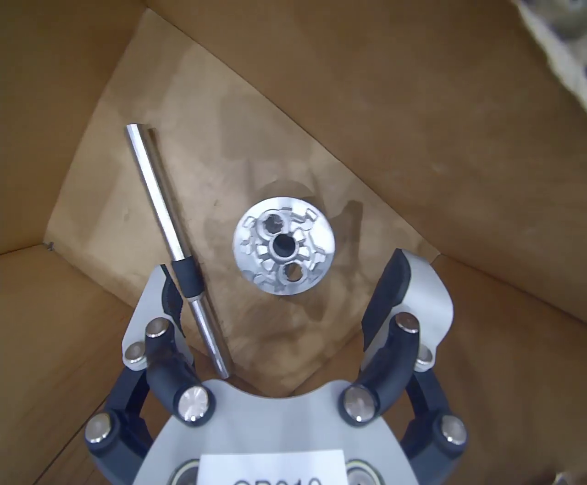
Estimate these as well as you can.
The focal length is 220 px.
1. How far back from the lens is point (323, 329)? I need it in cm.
Estimated at 20.7cm.
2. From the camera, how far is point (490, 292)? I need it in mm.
Maybe 116mm.
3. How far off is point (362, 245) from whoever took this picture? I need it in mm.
Somewhere near 183mm.
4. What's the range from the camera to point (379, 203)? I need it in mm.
Roughly 173mm from the viewpoint.
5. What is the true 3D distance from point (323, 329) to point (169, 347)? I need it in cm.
Just about 15.7cm.
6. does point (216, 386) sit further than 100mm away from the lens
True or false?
false
